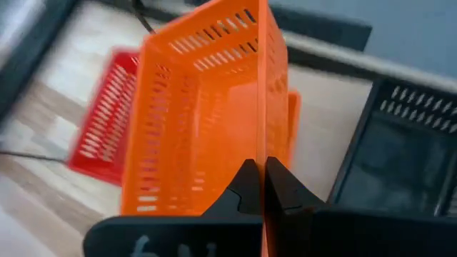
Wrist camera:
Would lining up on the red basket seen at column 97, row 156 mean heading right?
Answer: No
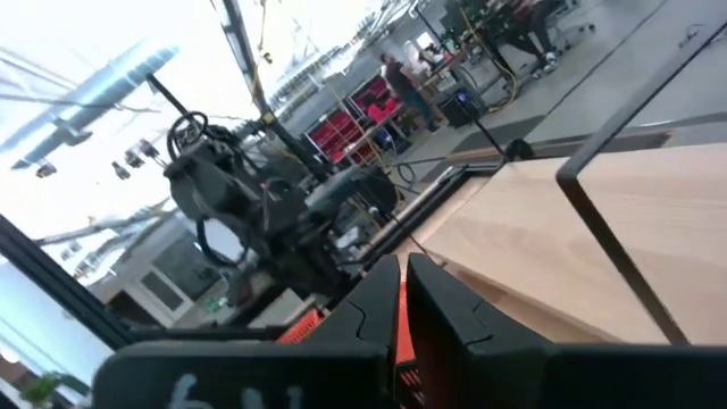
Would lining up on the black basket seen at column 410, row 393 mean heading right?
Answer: Yes
